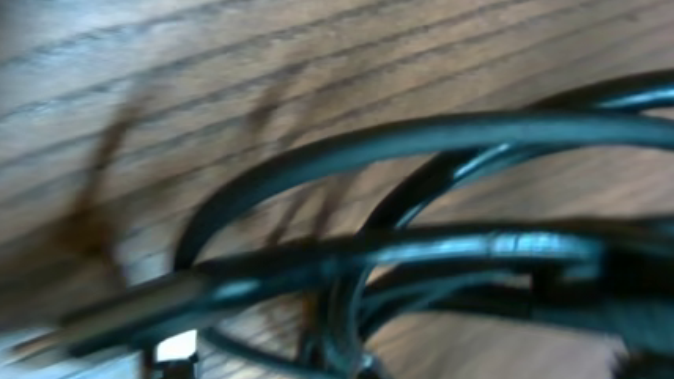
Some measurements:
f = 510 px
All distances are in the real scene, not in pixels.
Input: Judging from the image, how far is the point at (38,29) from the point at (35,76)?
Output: 0.7 cm
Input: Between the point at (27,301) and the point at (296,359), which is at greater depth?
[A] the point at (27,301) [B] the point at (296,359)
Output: [B] the point at (296,359)
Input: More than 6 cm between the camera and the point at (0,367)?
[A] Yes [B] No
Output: [A] Yes
